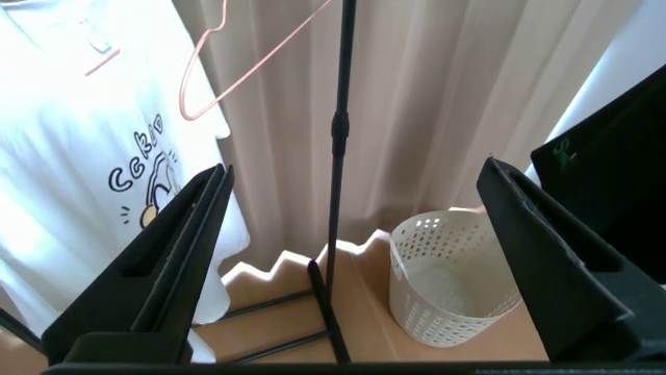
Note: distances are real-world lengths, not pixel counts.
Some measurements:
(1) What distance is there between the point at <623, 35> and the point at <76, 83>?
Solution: Around 136.3 cm.
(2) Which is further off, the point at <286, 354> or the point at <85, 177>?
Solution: The point at <286, 354> is further away.
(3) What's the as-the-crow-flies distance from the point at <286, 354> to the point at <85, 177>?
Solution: roughly 87.5 cm
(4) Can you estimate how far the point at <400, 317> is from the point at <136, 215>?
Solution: About 88.1 cm apart.
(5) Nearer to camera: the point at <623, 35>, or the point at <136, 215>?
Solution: The point at <136, 215> sits closer.
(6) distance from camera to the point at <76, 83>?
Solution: About 40.3 cm from the camera.
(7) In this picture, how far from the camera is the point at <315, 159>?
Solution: Depth: 94.5 cm.
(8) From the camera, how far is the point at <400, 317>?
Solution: I'd say 112.3 cm.
